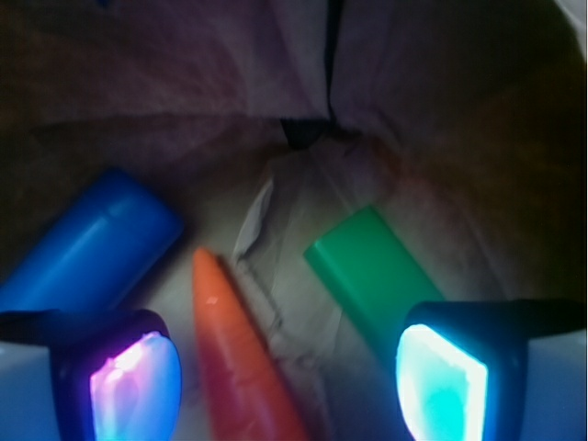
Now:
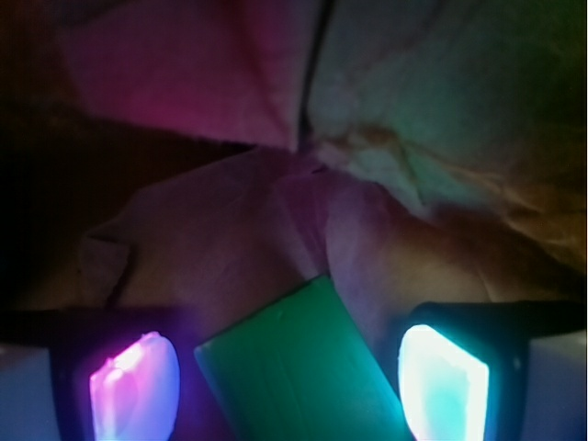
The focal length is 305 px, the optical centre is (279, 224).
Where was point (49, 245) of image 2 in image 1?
[202, 211]
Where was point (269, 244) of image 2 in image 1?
[323, 199]
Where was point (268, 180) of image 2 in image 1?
[318, 163]
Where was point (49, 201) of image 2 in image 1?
[198, 187]
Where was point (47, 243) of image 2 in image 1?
[201, 210]
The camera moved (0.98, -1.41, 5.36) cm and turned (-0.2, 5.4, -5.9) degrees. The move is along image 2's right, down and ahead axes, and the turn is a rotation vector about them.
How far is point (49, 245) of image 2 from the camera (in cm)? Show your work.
In image 1: (202, 211)
Lens distortion: too large to triangulate
Depth: about 6.3 cm
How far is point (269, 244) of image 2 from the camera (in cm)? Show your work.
In image 1: (323, 199)
Lens distortion: small
With the camera's turn undone = (323, 199) rotated by (0.2, -5.4, 5.9) degrees = (296, 201)
Shift in y = 201 - 244 = -43 px
Pixels from centre = 201 - 224 = -23 px
Depth = (focal length * move down - pixels from centre * move ahead) / shift = (305 * (-1.41) - (-23) * 5.36) / (-43) = (-430.05 - (-123.28)) / (-43) = -306.77 / (-43) = 7.1 cm
